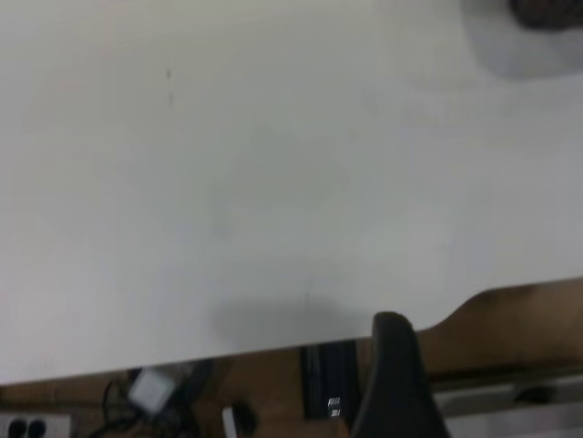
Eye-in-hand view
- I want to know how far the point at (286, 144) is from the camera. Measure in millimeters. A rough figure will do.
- 445 mm
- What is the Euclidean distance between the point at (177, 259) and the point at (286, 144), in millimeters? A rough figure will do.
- 126 mm
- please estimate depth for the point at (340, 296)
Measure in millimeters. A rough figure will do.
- 433 mm
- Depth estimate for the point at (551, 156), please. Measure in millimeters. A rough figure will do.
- 439 mm
